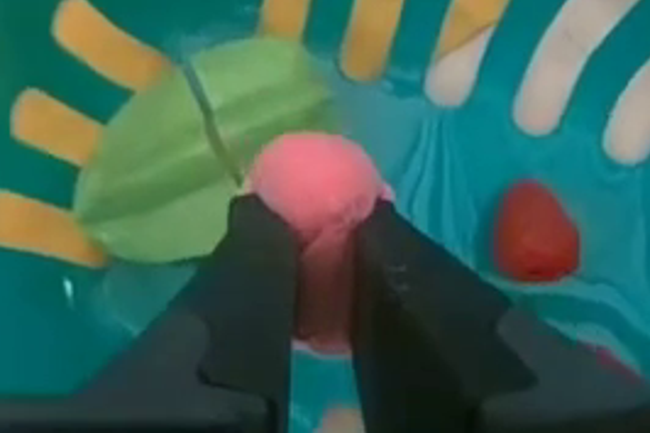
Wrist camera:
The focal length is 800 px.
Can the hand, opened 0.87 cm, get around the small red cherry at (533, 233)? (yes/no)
No
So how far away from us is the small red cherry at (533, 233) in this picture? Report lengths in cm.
21.3 cm
